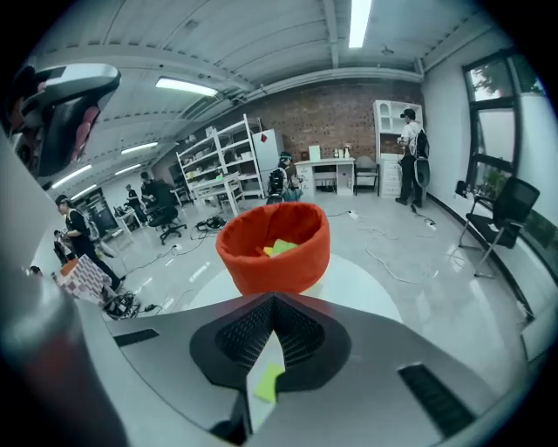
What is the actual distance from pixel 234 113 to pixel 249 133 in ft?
4.095

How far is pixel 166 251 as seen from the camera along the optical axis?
5.886 ft

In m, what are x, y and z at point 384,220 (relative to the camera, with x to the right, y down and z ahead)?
(1.458, -0.088, 1.473)

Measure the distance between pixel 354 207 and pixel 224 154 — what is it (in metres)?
3.348

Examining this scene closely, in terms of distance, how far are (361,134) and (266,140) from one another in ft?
6.504

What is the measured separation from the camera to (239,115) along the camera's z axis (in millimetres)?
2764

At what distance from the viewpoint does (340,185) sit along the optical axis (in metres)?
2.546

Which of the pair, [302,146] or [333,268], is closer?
[333,268]

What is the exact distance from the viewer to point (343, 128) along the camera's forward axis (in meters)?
2.185

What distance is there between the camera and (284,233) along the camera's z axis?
0.982ft

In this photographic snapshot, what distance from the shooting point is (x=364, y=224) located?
148.8cm

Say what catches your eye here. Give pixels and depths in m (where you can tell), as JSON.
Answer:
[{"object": "green block", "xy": [266, 382]}, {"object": "container", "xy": [275, 247], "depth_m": 0.304}]

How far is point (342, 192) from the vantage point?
248.6cm

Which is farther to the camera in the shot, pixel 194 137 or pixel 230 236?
pixel 194 137

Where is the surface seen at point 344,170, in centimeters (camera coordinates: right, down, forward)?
(144.4, -117.2, 243.2)

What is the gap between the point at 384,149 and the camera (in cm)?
202.2

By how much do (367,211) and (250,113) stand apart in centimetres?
340.9

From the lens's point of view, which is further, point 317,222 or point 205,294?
point 205,294
